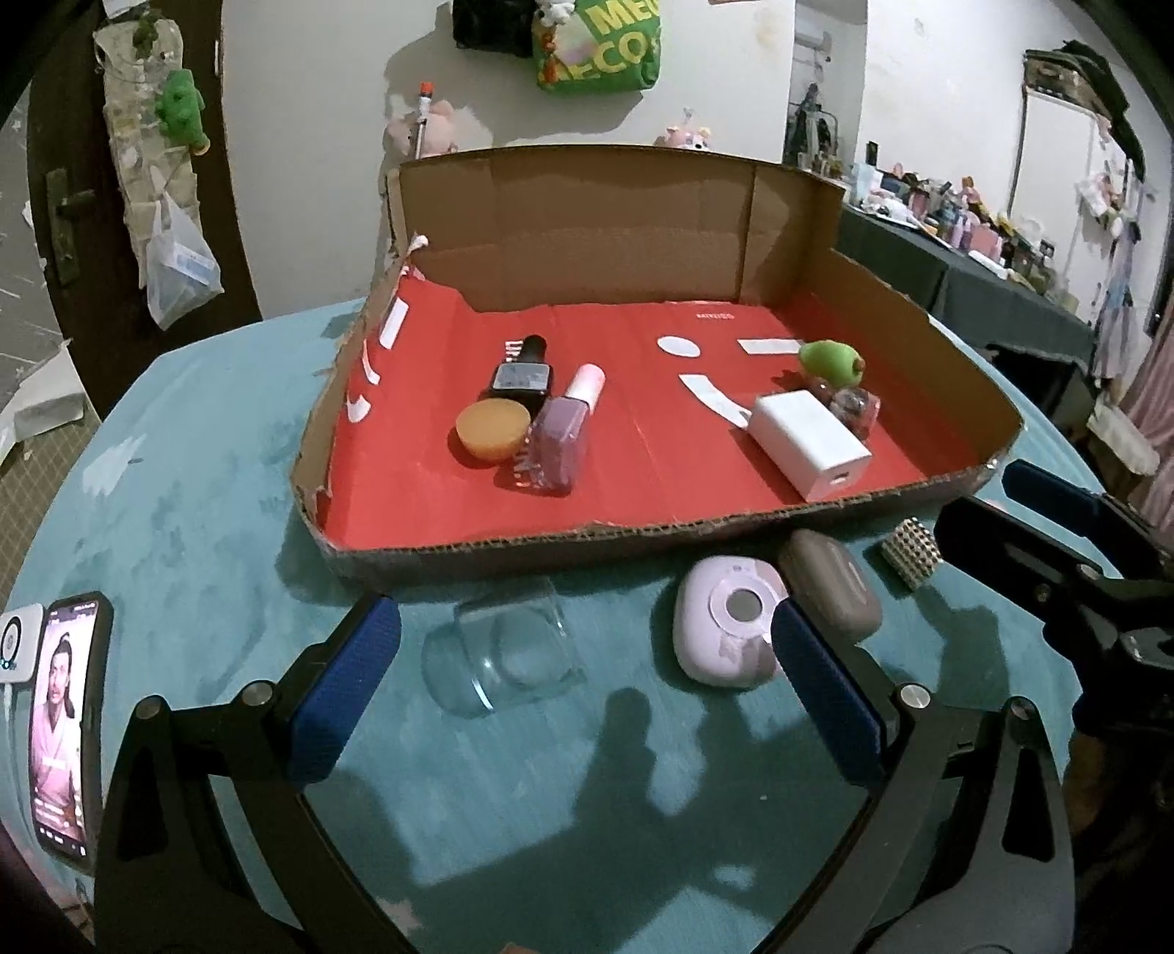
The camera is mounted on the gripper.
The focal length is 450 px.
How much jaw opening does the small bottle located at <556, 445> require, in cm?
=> About 2.2 centimetres.
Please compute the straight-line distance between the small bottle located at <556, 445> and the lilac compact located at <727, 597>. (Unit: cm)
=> About 9.6 centimetres.
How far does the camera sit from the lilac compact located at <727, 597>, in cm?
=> About 15.1 centimetres.
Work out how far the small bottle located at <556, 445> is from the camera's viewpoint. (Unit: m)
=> About 0.197 metres.
